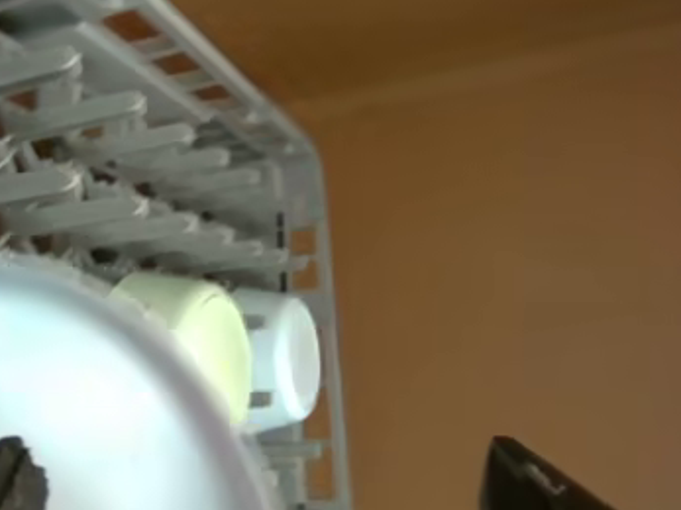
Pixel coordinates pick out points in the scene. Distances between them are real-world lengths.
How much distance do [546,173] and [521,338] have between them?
178 mm

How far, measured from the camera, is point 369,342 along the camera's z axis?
730 mm

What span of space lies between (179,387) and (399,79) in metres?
0.62

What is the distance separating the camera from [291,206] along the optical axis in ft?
1.80

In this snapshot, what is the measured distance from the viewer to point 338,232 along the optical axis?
2.471 ft

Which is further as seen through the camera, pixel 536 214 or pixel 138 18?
pixel 536 214

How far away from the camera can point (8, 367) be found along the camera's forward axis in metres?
0.16

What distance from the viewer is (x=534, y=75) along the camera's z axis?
28.54 inches

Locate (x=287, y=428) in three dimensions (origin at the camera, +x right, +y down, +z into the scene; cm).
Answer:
(-4.3, 13.8, 50.6)

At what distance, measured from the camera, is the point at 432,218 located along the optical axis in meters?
0.73

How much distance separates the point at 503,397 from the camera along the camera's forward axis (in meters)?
0.69

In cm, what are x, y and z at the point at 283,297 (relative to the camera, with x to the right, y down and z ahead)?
(-4.2, 3.1, 46.3)

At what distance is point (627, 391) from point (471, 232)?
8.61 inches

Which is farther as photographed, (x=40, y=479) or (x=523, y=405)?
(x=523, y=405)

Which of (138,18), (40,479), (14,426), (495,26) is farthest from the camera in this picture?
(495,26)

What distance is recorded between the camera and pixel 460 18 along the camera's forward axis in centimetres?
63.7

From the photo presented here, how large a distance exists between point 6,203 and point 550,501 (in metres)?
0.24
